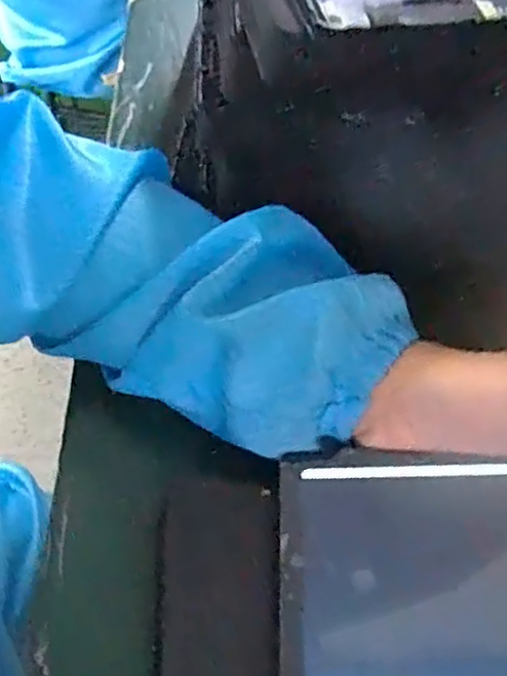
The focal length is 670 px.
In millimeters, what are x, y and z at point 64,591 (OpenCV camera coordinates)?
(-78, 104, 263)

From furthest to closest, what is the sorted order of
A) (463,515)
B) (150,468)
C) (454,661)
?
1. (150,468)
2. (463,515)
3. (454,661)

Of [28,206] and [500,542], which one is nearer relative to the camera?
[500,542]

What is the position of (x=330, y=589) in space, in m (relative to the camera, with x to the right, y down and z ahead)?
(0.027, 0.092, 0.247)

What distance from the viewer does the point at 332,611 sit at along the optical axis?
0.243 metres

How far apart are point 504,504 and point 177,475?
0.126 metres

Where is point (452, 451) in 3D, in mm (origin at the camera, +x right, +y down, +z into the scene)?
(72, 43, 263)

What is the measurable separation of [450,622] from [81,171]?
0.222 metres

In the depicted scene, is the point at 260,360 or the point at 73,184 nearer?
the point at 260,360

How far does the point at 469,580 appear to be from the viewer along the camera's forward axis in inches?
9.58

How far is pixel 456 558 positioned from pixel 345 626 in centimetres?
4.6

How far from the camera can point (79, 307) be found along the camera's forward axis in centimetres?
27.6

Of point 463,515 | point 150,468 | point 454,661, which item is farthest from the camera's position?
point 150,468

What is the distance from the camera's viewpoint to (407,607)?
0.791 feet

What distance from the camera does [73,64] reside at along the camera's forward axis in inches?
34.42

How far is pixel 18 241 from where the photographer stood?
0.268 metres

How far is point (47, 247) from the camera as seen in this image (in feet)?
0.895

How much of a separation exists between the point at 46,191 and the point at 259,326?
11.0cm

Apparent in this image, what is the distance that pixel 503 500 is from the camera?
0.841 feet

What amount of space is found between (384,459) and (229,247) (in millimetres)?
102

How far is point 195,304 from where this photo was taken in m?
0.259
